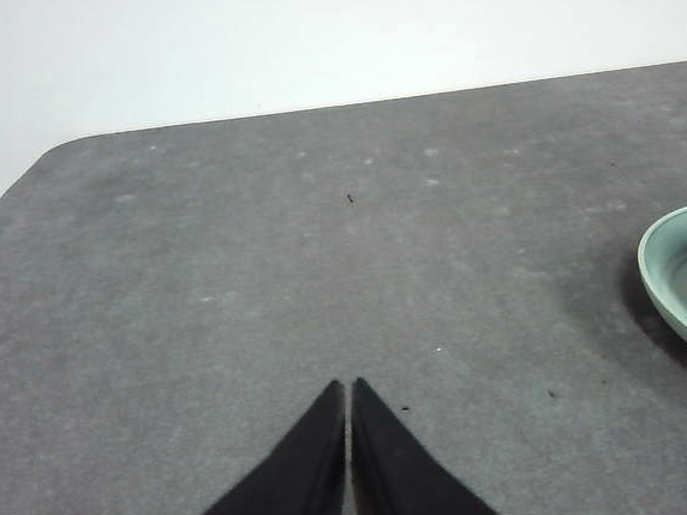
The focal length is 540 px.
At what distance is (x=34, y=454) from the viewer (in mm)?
267

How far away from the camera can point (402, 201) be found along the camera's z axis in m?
0.463

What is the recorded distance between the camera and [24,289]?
398 mm

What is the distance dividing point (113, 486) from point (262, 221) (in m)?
0.250

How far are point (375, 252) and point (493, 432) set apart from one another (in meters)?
0.173

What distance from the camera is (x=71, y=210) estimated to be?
1.662ft

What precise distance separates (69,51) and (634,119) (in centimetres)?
62.8

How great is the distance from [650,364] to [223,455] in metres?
0.219

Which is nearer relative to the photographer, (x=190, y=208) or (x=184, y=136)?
(x=190, y=208)

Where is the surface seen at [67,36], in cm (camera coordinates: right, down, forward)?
(-31.2, -25.1, 62.8)

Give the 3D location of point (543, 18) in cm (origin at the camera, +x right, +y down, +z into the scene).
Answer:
(24.8, -29.7, 68.3)

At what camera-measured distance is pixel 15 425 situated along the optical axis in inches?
11.23

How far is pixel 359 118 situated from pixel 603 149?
276mm

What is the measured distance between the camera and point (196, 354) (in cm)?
31.9

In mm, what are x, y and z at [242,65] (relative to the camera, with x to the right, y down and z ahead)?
(-122, -232, 665)

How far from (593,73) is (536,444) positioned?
62.7cm

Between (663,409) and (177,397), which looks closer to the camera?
(663,409)

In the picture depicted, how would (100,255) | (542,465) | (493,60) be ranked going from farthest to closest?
1. (493,60)
2. (100,255)
3. (542,465)

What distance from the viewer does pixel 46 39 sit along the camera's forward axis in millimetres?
626

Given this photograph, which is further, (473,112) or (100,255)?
(473,112)

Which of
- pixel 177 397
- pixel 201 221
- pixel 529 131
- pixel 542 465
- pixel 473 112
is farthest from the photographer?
pixel 473 112

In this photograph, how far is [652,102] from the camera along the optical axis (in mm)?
607

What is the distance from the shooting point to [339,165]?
1.778 feet
